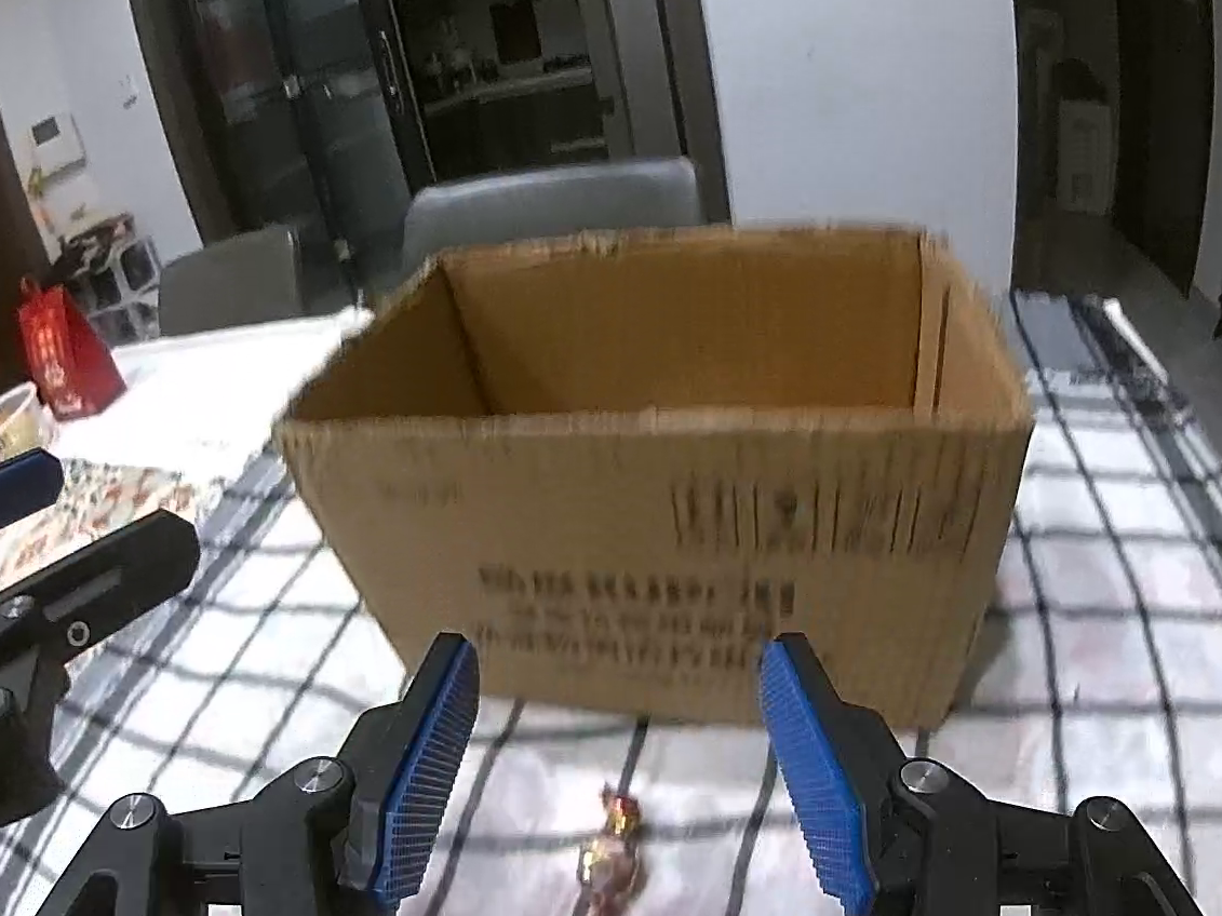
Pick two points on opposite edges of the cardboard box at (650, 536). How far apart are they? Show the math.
Physical size: about 20.0 cm
Edges: (647, 712), (657, 233)
Apparent size = sqrt((657 - 647)^2 + (712 - 233)^2) = 479 px
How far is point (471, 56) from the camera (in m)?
3.253
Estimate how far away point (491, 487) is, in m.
0.189
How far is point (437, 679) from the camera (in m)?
0.098
